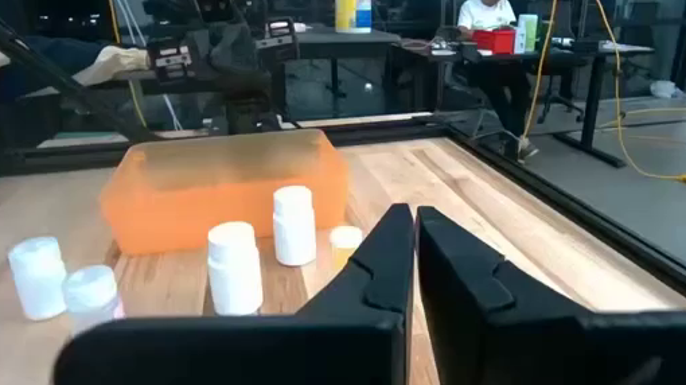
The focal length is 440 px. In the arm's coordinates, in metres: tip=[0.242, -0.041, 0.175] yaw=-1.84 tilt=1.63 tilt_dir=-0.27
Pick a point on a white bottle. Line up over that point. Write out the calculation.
White bottle: at (36, 264)
Going straight down, the gripper lands: below the image
Offset right in the image ≈ -0.282 m
Offset up in the image ≈ 0.198 m
Image right, in the arm's axes = (cos(yaw), sin(yaw)) = (cos(-1.84), sin(-1.84)) = (-0.266, -0.964)
Image up, in the arm's axes = (-sin(yaw), cos(yaw)) = (0.964, -0.266)
Move = offset right · image right + offset up · image up = -0.282 · (-0.266, -0.964) + 0.198 · (0.964, -0.266) = (0.266, 0.219) m
New position = tip + move = (0.242, -0.041) + (0.266, 0.219) = (0.508, 0.178) m
Length of the move = √(0.266² + 0.219²) = 0.345 m
Lined up to begin with (within 0.02 m)? 0.345 ≥ 0.02, so no
